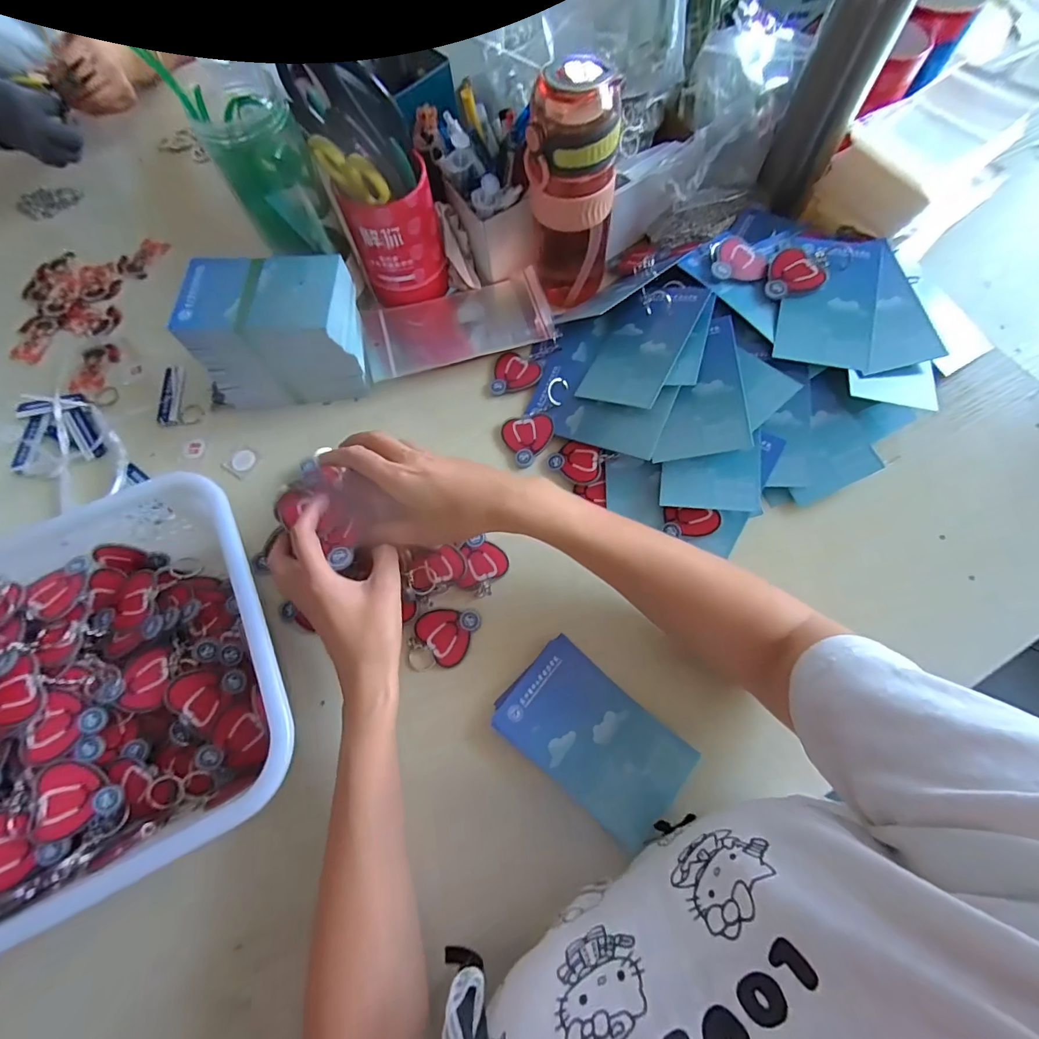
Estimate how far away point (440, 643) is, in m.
0.393
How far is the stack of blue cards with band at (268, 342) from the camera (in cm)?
44.8
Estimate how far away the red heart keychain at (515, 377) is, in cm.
48.8
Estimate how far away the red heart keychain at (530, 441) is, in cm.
45.6
